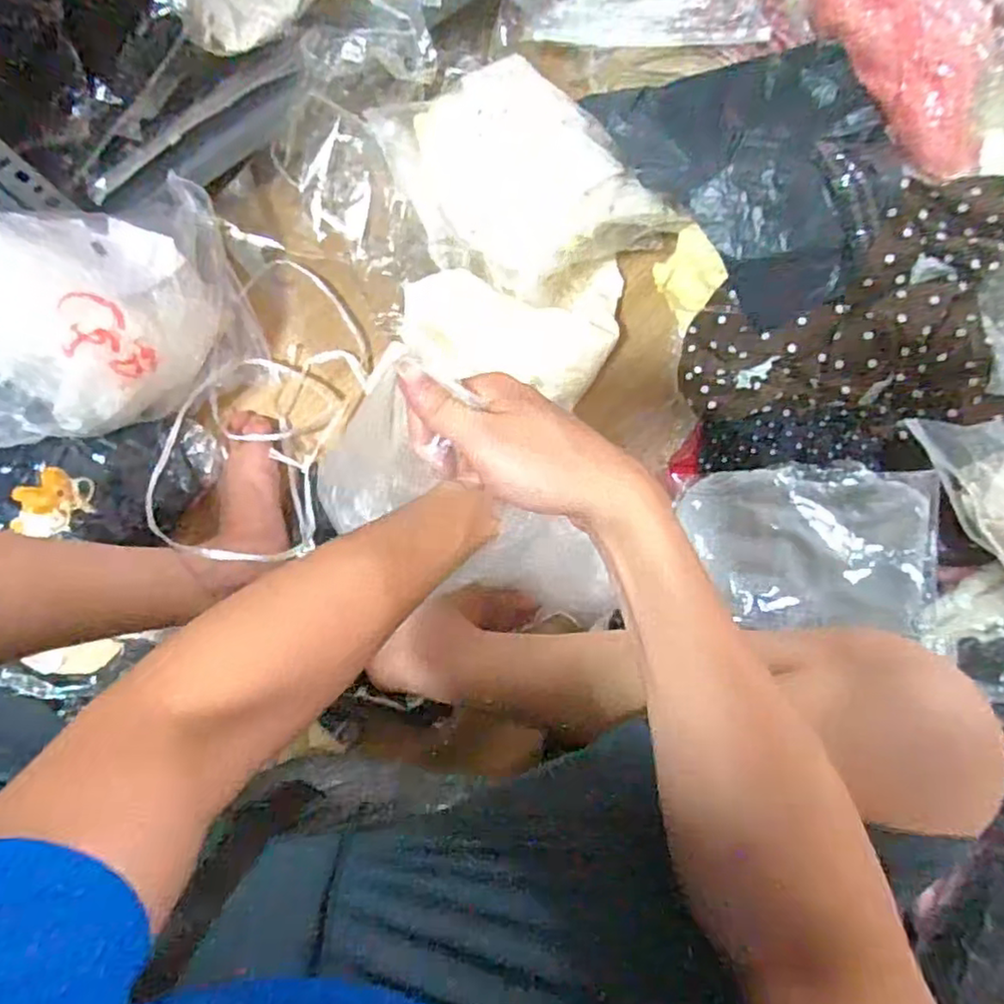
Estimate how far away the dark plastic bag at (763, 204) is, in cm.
63.5
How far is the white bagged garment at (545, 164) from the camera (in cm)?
68.3
